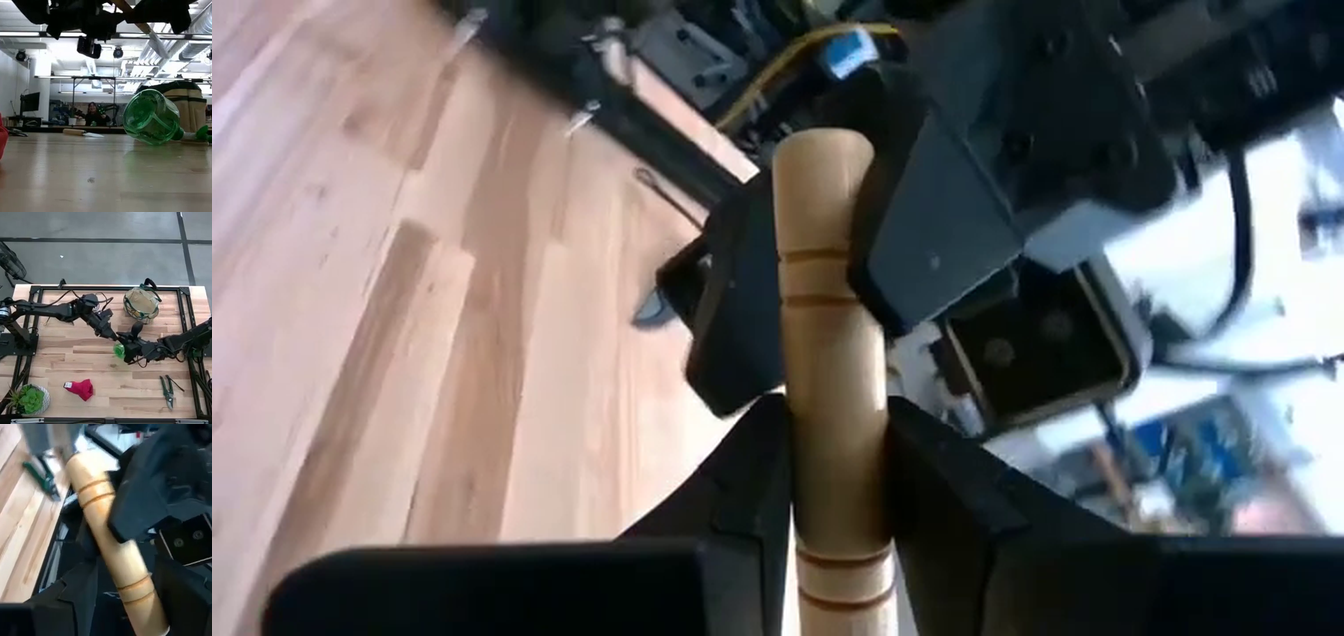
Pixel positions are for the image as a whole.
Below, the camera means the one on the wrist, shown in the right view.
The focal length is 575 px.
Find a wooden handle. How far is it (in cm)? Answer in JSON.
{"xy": [835, 504], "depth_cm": 9.2}
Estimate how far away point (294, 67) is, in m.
0.323
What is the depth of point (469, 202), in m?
0.377
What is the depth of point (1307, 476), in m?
3.501
